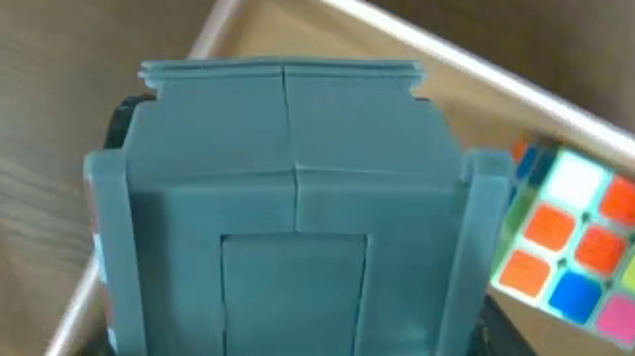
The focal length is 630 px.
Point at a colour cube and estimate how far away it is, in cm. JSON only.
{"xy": [597, 237], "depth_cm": 22.7}
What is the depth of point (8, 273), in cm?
31.4
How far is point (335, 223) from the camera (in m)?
0.077
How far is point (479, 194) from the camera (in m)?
0.074
